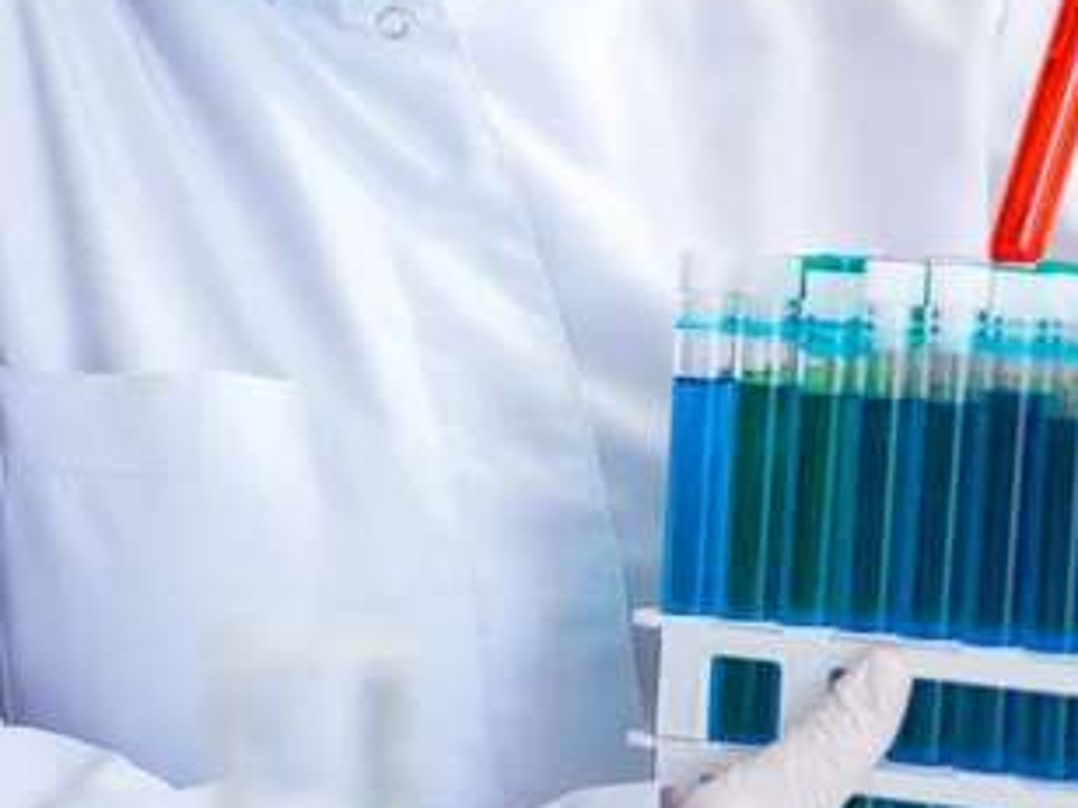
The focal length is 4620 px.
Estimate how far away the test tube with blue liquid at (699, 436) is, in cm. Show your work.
Edges: (706, 260), (692, 615)
Physical size ≈ 7.8 cm
Apparent size = √((706 − 692)² + (615 − 260)²) = 355 px
Depth = focal length × physical size ÷ apparent size = 4620 × 7.8 ÷ 355 = 101.5 cm
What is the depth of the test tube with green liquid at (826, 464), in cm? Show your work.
Edges: (835, 258), (814, 623)
Physical size ≈ 7.9 cm
Apparent size = √((835 − 814)² + (623 − 258)²) = 366 px
Depth = focal length × physical size ÷ apparent size = 4620 × 7.9 ÷ 366 = 99.7 cm
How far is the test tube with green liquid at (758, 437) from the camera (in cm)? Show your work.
Edges: (770, 259), (751, 617)
Physical size ≈ 7.8 cm
Apparent size = √((770 − 751)² + (617 − 259)²) = 359 px
Depth = focal length × physical size ÷ apparent size = 4620 × 7.8 ÷ 359 = 100.4 cm
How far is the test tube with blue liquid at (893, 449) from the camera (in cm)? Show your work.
Edges: (895, 263), (881, 632)
Physical size ≈ 8.0 cm
Apparent size = √((895 − 881)² + (632 − 263)²) = 369 px
Depth = focal length × physical size ÷ apparent size = 4620 × 8.0 ÷ 369 = 100.2 cm
